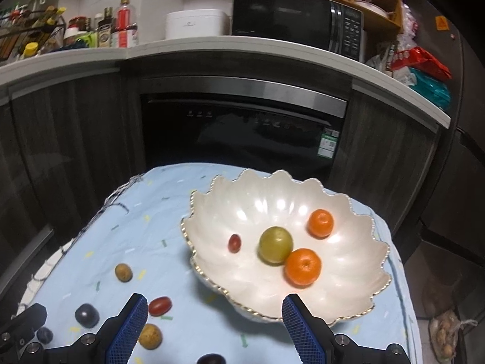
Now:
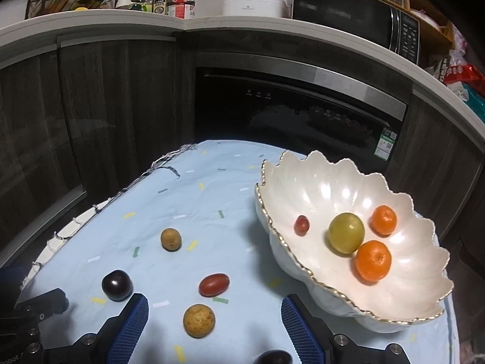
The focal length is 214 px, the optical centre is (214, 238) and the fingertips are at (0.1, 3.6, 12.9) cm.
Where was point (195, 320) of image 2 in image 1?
[144, 336]
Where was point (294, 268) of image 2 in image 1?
[214, 289]
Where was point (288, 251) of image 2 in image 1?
[203, 277]
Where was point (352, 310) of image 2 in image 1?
[262, 319]
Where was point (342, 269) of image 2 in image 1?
[274, 278]
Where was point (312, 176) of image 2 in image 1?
[245, 195]
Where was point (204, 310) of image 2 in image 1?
[151, 327]
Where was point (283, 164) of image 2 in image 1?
[214, 189]
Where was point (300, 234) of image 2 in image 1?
[233, 251]
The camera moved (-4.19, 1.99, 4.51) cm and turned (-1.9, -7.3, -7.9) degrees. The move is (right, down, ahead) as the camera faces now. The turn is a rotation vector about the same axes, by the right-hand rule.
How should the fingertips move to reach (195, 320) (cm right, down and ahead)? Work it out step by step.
Same point in image 1: (144, 336)
Lens distortion: too large to triangulate
Depth ≈ 15.3 cm
Right of the camera ≈ -1.5 cm
Down from the camera ≈ 6.2 cm
Offset = (right, down, depth) − fingertips = (-1.5, 6.2, 15.3) − (0.1, 3.6, 12.9) = (-1.6, 2.6, 2.4) cm
Between the fingers? no
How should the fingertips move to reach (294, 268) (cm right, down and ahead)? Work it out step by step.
Same point in image 1: (214, 289)
Lens distortion: too large to triangulate
Depth ≈ 15.4 cm
Right of the camera ≈ 6.1 cm
Down from the camera ≈ 2.3 cm
Offset = (right, down, depth) − fingertips = (6.1, 2.3, 15.4) − (0.1, 3.6, 12.9) = (6.0, -1.3, 2.5) cm
Between the fingers? no
